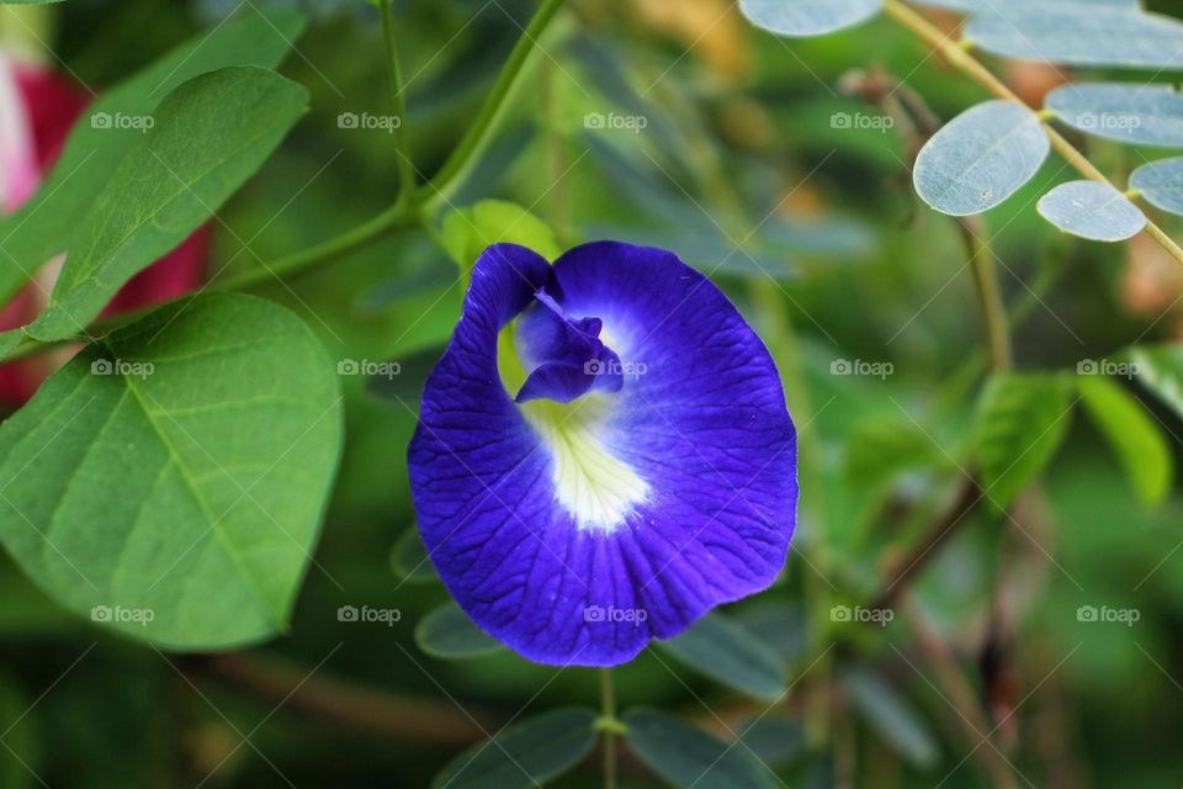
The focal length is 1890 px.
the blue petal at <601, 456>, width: 3.8 cm
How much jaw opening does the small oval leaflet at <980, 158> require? 1.0 cm
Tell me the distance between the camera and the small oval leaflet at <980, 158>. 20.3 cm
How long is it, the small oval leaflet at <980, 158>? 1.5 cm
